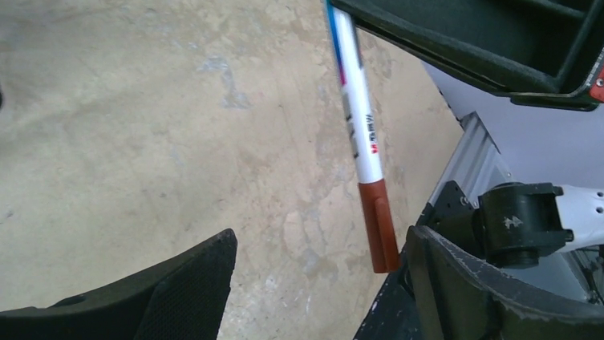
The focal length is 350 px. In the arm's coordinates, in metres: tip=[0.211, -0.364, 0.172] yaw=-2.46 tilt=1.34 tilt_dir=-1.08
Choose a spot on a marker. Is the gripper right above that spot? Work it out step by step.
Marker: pixel (341, 26)
Where the gripper would land: (326, 232)
Offset right in the image ≈ -0.032 m (measured parallel to the ground, though from here the point appears right of the landing spot)
Offset up in the image ≈ 0.056 m
Image right, in the arm's axes = (cos(yaw), sin(yaw)) = (cos(-2.46), sin(-2.46)) = (-0.777, -0.630)
Image up, in the arm's axes = (-sin(yaw), cos(yaw)) = (0.630, -0.777)
Move = offset right × image right + offset up × image up = -0.032 × (-0.777, -0.630) + 0.056 × (0.630, -0.777) = (0.060, -0.023) m
New position = tip + move = (0.211, -0.364) + (0.060, -0.023) = (0.271, -0.387) m
Distance to move = √(0.060² + (-0.023)²) = 0.064 m
Lined up (within 0.02 m)? 0.064 ≥ 0.02, so no
